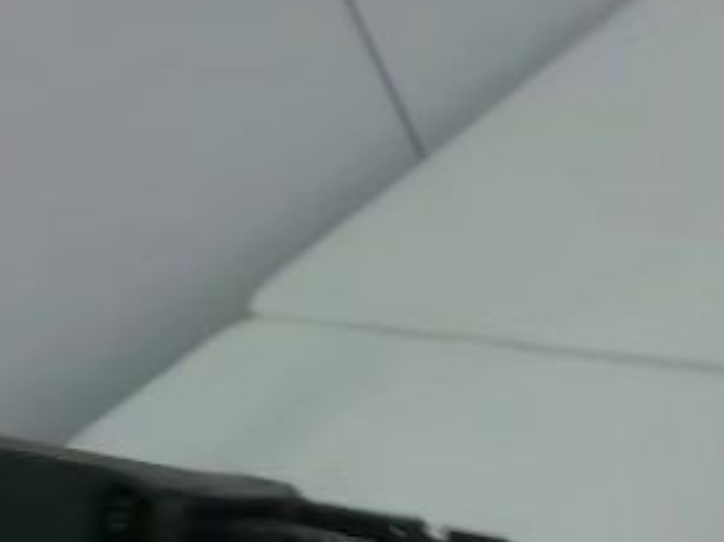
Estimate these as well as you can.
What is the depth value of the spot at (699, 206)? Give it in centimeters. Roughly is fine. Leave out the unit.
75

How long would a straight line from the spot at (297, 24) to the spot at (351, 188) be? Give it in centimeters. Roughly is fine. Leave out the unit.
11

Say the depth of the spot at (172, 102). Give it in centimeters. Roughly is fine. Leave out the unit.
93

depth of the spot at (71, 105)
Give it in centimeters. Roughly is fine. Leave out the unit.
90

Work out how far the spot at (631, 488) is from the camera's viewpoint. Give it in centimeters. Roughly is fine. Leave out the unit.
57

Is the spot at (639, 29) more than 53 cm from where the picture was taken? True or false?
true

